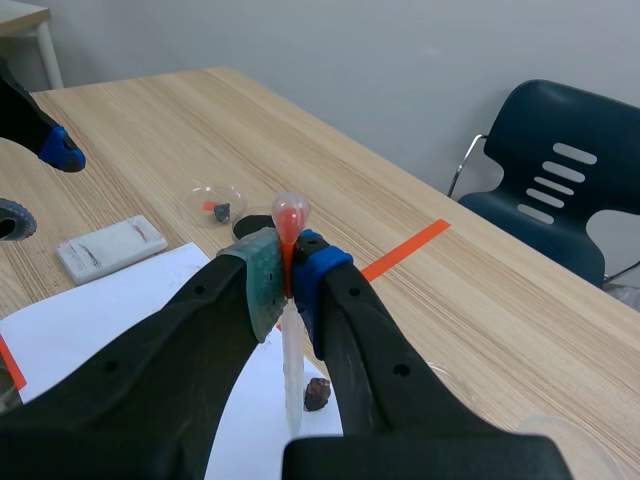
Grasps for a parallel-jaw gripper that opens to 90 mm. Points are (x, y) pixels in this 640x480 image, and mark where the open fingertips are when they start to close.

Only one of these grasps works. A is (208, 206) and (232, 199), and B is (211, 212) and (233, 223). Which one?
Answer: B

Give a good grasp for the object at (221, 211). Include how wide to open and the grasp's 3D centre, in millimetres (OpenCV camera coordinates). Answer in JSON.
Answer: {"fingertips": [[206, 218], [238, 218]], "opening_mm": 41, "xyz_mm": [-137, -26, 519]}

